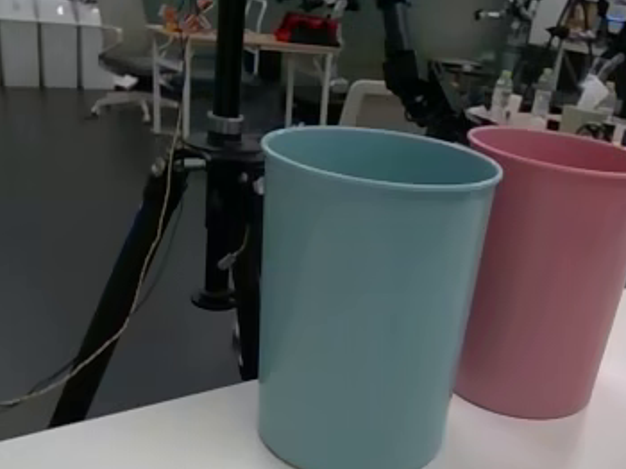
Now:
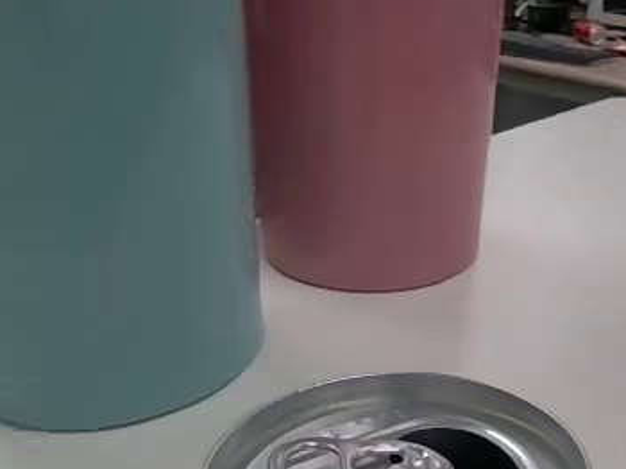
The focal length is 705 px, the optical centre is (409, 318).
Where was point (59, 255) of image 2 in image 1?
[365, 381]
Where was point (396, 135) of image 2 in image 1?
[554, 320]
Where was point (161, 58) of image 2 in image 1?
[446, 286]
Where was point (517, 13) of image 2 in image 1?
out of view
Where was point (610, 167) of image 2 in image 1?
out of view
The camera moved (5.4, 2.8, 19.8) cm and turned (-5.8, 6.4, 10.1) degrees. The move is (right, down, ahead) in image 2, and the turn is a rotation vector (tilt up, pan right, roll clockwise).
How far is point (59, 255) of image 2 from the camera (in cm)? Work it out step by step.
In image 1: (365, 381)
Lens distortion: small
Without the rotation = (365, 381) rotated by (5.8, -6.4, -10.1) degrees = (291, 324)
Shift in x = 291 - 59 = 232 px
Pixels from centre = 291 - 409 = -118 px
Depth = (focal length * move right - pixels from centre * move ahead) / shift = (705 * 5.4 - (-118) * 19.8) / 232 = (3807 - (-2336.4)) / 232 = 6143.4 / 232 = 26.5 cm
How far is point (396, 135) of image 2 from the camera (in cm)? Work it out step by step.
In image 1: (554, 320)
Lens distortion: small
Without the rotation = (554, 320) rotated by (5.8, -6.4, -10.1) degrees = (466, 231)
Shift in y = 231 - 135 = 96 px
Pixels from centre = 231 - 318 = -87 px
Depth = (focal length * move down - pixels from centre * move ahead) / shift = (705 * 2.8 - (-87) * 19.8) / 96 = (1974 - (-1722.6)) / 96 = 3696.6 / 96 = 38.5 cm
